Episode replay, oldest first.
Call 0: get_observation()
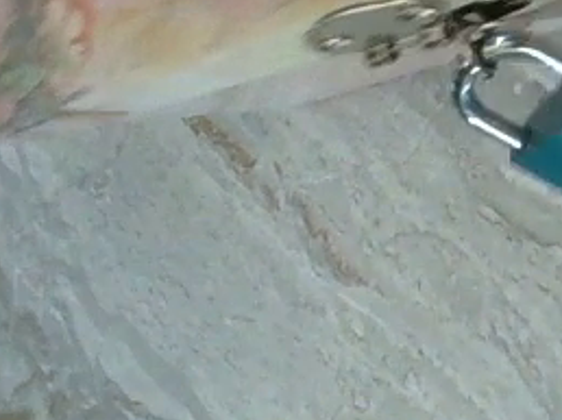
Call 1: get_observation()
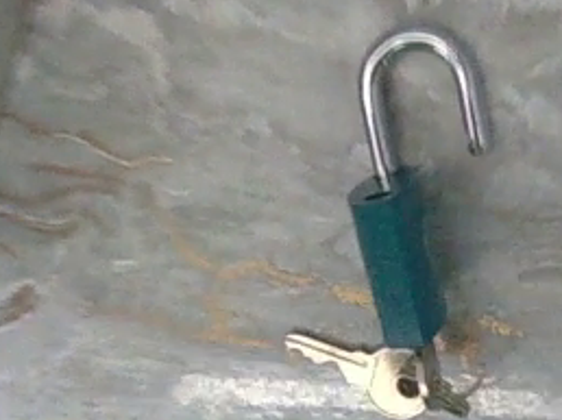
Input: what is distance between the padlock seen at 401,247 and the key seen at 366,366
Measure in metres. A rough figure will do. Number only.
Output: 0.04
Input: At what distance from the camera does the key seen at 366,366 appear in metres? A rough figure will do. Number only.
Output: 0.16
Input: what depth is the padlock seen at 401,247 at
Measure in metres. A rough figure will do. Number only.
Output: 0.13
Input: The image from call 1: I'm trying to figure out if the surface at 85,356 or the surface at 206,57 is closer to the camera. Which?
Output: surface at 206,57
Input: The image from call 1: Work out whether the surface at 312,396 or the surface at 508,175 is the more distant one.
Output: surface at 312,396
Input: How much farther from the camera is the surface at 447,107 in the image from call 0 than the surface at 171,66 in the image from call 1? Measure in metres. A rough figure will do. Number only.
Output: 0.03
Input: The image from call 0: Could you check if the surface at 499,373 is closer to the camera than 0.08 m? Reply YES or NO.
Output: NO
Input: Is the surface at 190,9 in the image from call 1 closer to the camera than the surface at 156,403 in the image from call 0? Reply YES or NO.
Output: YES
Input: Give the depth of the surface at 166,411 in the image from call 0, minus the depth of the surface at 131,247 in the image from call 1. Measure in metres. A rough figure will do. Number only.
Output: 0.14
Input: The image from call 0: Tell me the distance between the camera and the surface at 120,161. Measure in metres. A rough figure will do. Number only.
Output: 0.32
